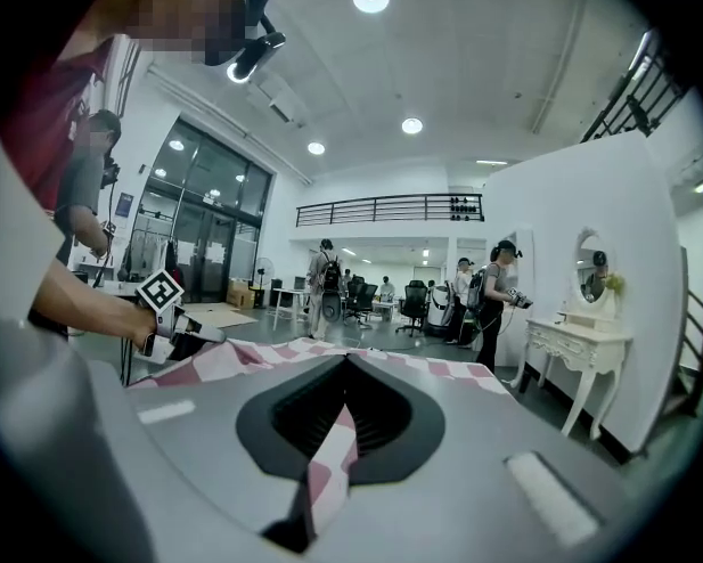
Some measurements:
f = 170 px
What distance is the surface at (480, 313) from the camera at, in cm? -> About 155.8 cm
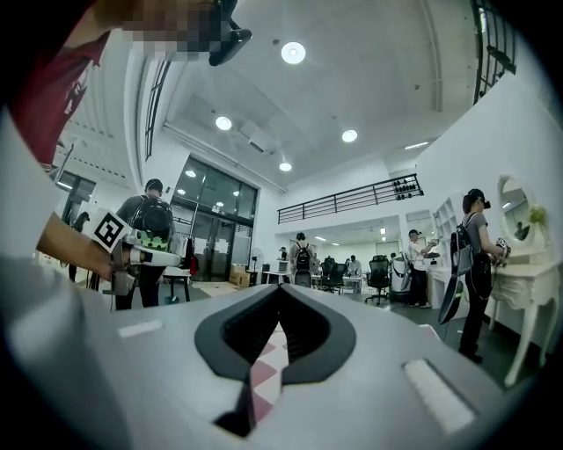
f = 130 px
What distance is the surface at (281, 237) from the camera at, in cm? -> About 704.8 cm
